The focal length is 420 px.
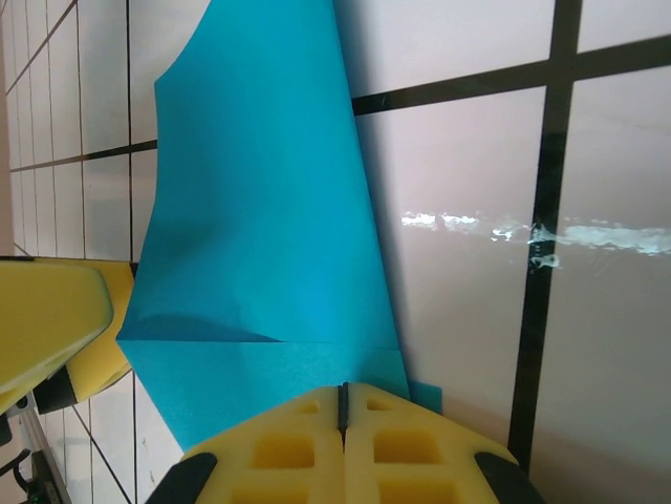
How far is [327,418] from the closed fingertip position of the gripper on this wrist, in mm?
20

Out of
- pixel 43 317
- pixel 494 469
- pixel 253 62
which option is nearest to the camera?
pixel 494 469

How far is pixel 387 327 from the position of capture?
8.9 centimetres

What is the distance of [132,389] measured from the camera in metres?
0.224

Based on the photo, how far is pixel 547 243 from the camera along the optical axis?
0.065 meters

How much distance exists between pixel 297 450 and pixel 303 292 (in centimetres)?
4.3

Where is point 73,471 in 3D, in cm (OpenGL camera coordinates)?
(-22.9, -18.9, -36.0)

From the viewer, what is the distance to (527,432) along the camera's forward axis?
0.069 meters

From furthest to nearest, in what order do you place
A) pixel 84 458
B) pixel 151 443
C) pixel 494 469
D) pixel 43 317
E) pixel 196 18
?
1. pixel 84 458
2. pixel 151 443
3. pixel 196 18
4. pixel 43 317
5. pixel 494 469

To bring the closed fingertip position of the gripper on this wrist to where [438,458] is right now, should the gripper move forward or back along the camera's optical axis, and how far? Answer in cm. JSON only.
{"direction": "back", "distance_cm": 2.8}

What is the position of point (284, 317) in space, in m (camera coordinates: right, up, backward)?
(-0.014, -0.017, -0.113)

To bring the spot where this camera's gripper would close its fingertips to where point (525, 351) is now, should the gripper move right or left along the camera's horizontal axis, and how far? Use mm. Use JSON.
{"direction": "right", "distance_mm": 30}

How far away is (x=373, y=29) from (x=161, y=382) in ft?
0.436

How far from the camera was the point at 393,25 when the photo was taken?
8.5 centimetres

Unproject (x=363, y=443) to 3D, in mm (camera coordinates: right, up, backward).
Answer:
(5, -30, -66)

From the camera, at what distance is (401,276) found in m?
0.087

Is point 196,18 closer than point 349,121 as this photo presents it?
No

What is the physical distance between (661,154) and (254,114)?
3.68 inches

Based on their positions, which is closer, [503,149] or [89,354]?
[503,149]

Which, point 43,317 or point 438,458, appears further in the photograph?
point 43,317

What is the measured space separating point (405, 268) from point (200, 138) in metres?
0.089

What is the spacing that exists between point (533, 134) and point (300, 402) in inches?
2.50

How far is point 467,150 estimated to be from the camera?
0.075 meters

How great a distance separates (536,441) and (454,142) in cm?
5.4

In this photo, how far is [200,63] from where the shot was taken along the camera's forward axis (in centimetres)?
13.3

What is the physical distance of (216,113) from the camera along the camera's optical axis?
129 mm

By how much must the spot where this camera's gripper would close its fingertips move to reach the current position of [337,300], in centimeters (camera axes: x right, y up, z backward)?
(-0.2, 2.4, -0.6)
